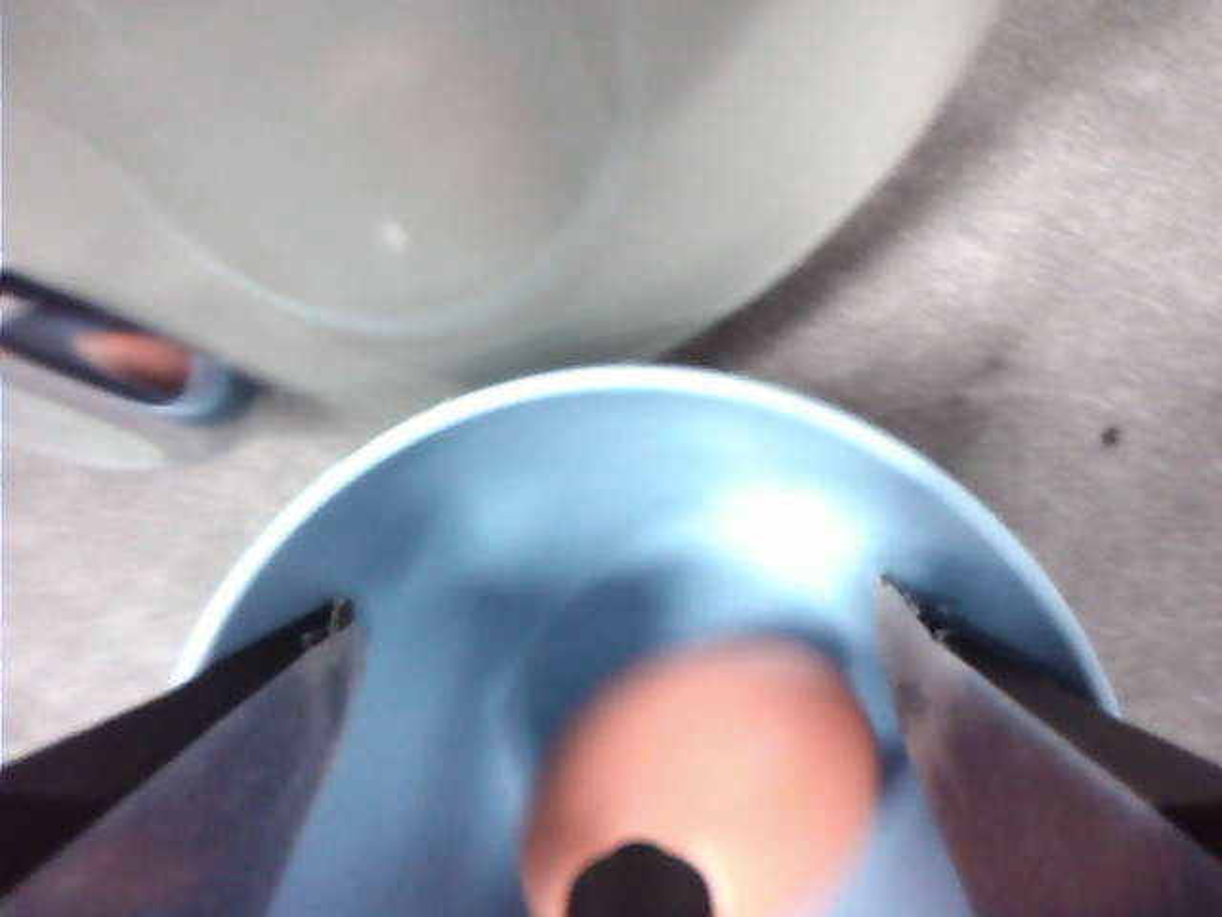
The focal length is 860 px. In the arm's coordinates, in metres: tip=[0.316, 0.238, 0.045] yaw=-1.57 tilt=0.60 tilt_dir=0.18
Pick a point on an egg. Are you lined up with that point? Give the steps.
Egg: pixel (707, 765)
Going straight down, the gripper lands at: (635, 624)
Error right in the picture ≈ 0.013 m
Error up in the picture ≈ -0.019 m
Picture right, in the arm's axes = (cos(yaw), sin(yaw)) = (cos(-1.57), sin(-1.57)) = (0.001, -1.000)
Picture up, in the arm's axes = (-sin(yaw), cos(yaw)) = (1.000, 0.001)
Move = error right × picture right + error up × picture up = 0.013 × (0.001, -1.000) + (-0.019) × (1.000, 0.001) = (-0.019, -0.013) m
Target = tip + move = (0.316, 0.238) + (-0.019, -0.013) = (0.297, 0.225) m
Length of the move = √((-0.019)² + (-0.013)²) = 0.023 m
Lined up (within 0.02 m)? 0.023 ≥ 0.02, so no
